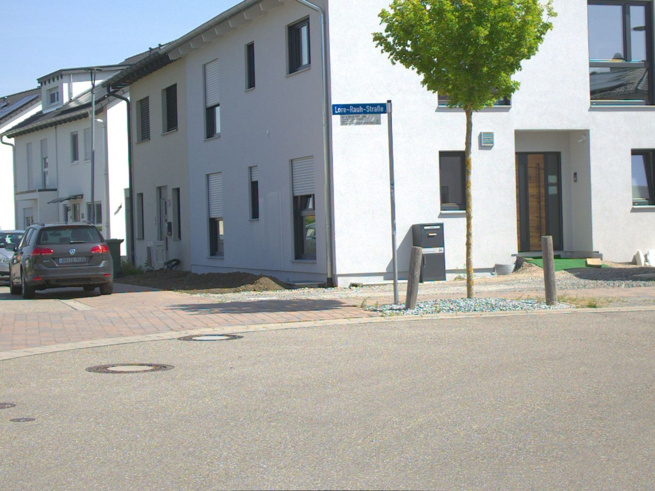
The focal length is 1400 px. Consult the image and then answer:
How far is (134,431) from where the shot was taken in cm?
977

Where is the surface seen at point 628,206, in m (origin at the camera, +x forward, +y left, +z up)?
(28.86, -6.18, 0.79)

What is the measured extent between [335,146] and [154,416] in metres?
17.3

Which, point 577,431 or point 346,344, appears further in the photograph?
point 346,344

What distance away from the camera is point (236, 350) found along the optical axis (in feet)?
49.8

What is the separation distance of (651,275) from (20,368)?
14739 mm

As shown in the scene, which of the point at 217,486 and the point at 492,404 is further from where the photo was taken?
the point at 492,404

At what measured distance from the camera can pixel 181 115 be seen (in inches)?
1601

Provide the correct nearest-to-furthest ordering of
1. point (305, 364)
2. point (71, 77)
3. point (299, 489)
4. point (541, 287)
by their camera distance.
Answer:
point (299, 489), point (305, 364), point (541, 287), point (71, 77)

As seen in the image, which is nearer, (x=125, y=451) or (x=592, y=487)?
(x=592, y=487)

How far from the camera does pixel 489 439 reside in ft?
30.8

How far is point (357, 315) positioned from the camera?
1895cm

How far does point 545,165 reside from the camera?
2930 centimetres

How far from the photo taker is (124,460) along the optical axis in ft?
28.5

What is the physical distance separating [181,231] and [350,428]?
30.3 m

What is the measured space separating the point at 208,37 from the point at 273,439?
26159 mm

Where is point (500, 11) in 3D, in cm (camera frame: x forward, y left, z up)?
(1885, -233, 313)

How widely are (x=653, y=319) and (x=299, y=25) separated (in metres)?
13.5

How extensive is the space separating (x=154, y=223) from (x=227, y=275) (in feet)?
44.0

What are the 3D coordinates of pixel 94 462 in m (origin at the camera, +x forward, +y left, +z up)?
(8.55, 1.42, -1.32)

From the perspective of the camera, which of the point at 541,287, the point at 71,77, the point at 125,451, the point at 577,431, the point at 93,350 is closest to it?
the point at 125,451

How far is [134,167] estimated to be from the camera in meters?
51.6

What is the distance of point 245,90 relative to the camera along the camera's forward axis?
33.5 meters
